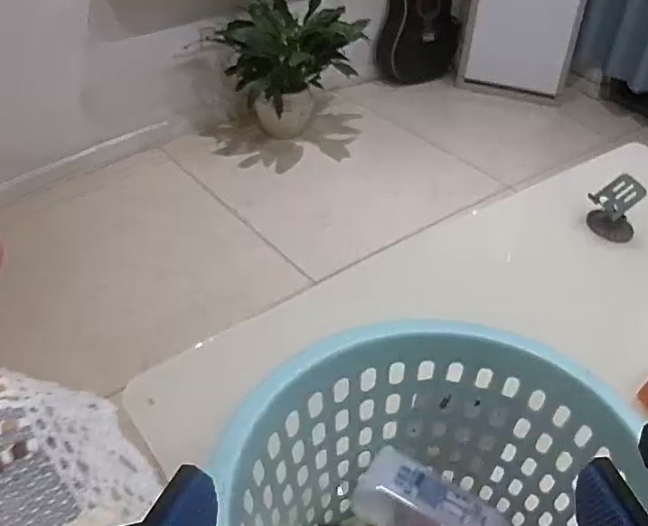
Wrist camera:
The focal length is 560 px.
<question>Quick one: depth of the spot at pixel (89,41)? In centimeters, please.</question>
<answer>It's roughly 151.1 centimeters from the lens.</answer>
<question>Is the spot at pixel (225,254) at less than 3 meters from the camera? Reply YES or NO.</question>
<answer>YES</answer>
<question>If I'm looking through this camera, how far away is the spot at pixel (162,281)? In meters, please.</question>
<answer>About 1.345 meters.</answer>
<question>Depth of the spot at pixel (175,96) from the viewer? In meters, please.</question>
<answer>Its depth is about 1.822 meters.</answer>
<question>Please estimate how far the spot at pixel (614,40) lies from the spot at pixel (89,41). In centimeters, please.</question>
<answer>approx 216.7 centimeters</answer>
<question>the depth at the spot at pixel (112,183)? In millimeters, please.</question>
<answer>The spot at pixel (112,183) sits about 1677 millimeters away.</answer>
